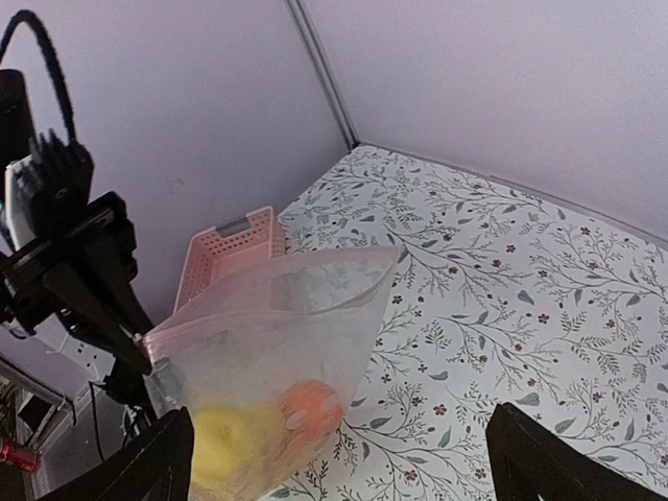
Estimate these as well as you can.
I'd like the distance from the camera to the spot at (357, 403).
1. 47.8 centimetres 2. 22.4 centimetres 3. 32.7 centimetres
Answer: 1
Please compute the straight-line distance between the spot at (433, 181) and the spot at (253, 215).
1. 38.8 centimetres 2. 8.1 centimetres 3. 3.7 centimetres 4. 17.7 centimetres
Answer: 1
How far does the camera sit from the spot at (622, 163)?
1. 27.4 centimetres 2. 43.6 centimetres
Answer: 2
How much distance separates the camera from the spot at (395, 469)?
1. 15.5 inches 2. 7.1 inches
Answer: 1
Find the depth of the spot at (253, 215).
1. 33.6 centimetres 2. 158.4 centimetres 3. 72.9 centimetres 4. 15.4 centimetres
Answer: 3
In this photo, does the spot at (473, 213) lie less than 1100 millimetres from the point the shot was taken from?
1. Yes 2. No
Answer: 1
